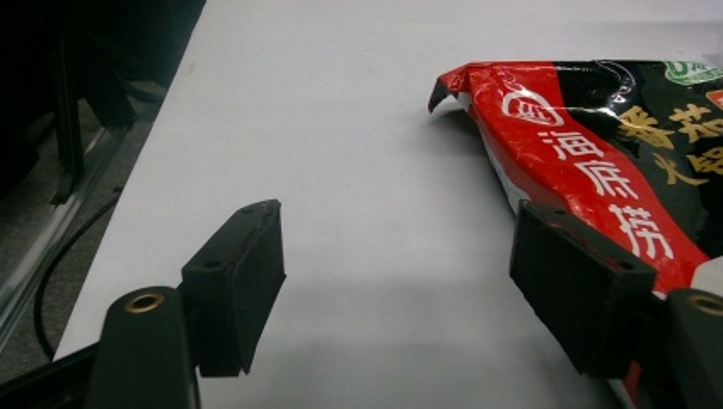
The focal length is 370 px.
[INFO] 3D distance between the point at (476, 256) and the point at (633, 40): 23.7 cm.
[INFO] measured depth of the point at (476, 256): 14.1 cm.
[INFO] direct distance the point at (232, 353)–the point at (534, 75): 16.2 cm.
